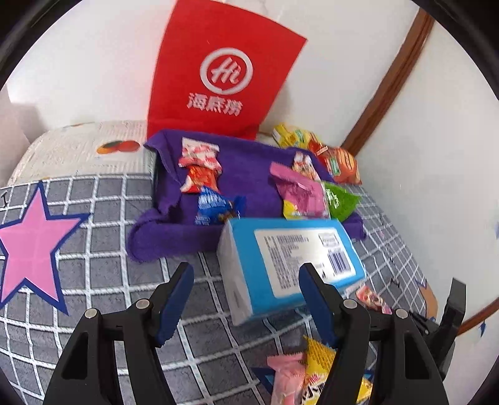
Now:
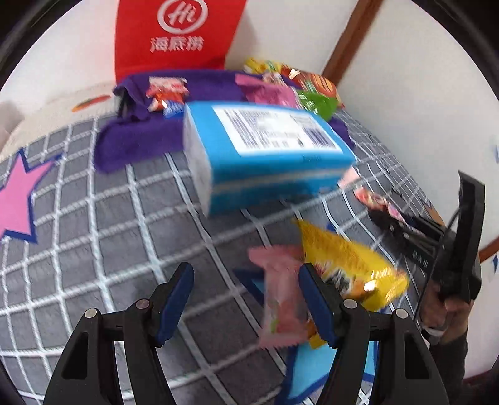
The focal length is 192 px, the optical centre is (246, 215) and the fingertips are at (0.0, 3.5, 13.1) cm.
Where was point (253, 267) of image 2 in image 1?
[267, 367]
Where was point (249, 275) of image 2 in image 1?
[264, 372]
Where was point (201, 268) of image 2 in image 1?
[228, 366]
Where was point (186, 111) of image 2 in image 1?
[228, 228]
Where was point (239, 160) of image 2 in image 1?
[273, 300]
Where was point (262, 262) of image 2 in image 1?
[276, 367]
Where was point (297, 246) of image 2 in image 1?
[303, 354]
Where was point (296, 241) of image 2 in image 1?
[302, 346]
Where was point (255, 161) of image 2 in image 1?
[286, 301]
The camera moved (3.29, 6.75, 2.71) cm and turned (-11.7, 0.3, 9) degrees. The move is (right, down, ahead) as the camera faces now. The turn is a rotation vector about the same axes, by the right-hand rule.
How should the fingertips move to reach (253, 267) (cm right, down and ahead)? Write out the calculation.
Match in image 1: (267, 367)
Lens distortion: too large to triangulate
Estimated depth ≈ 13.6 cm
Right of the camera = (x − centre x) × depth / focal length = (253 − 246) × 13.6 / 192 = 0.5 cm
Down from the camera = (y − centre y) × depth / focal length = (267 − 215) × 13.6 / 192 = 3.7 cm
Offset = (right, down, depth) − fingertips = (0.5, 3.7, 13.6) − (0.0, 3.5, 13.1) = (0.5, 0.2, 0.5) cm
If I closed now, would that point be between the fingertips? yes
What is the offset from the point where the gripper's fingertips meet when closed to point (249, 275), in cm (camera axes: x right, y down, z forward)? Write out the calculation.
Match in image 1: (264, 372)
Lens distortion: too large to triangulate
Estimated depth ≈ 13.1 cm
Right of the camera = (x − centre x) × depth / focal length = (249 − 246) × 13.1 / 192 = 0.2 cm
Down from the camera = (y − centre y) × depth / focal length = (275 − 215) × 13.1 / 192 = 4.1 cm
Offset = (right, down, depth) − fingertips = (0.2, 4.1, 13.1) − (0.0, 3.5, 13.1) = (0.2, 0.6, 0.0) cm
If I closed now, would that point be between the fingertips? yes
